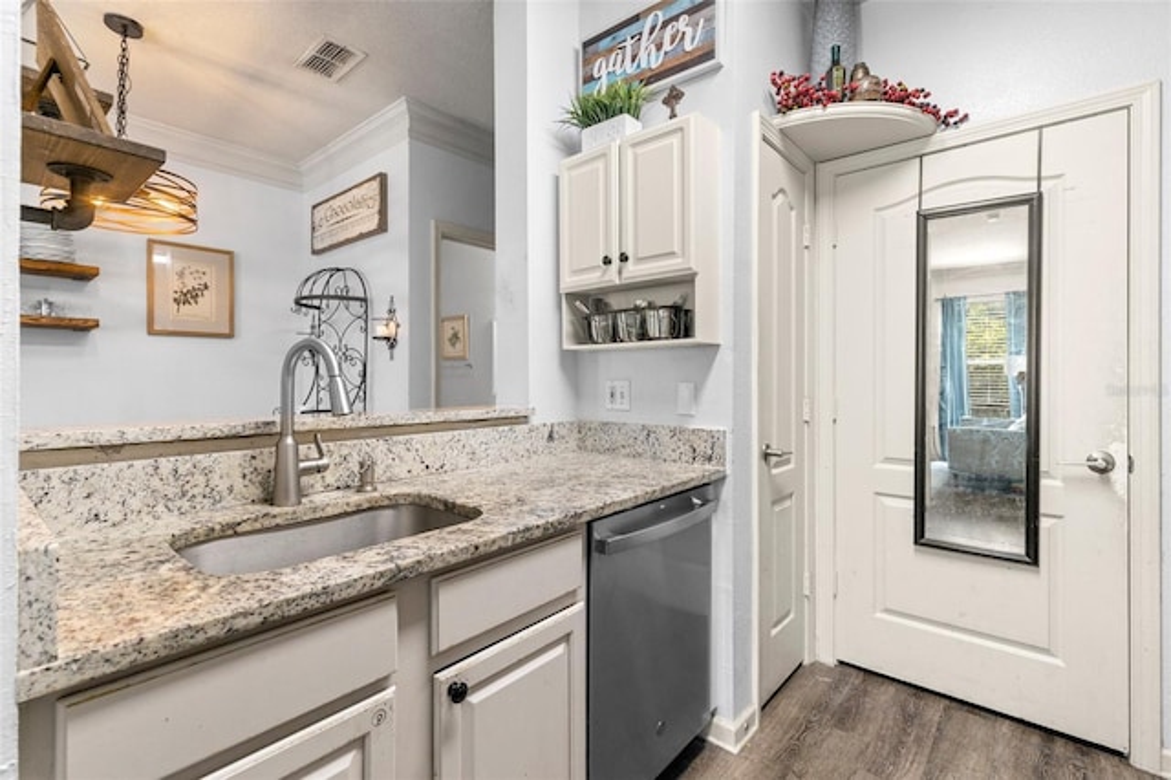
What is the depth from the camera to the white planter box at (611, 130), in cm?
192.7
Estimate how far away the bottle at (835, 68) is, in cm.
204.5
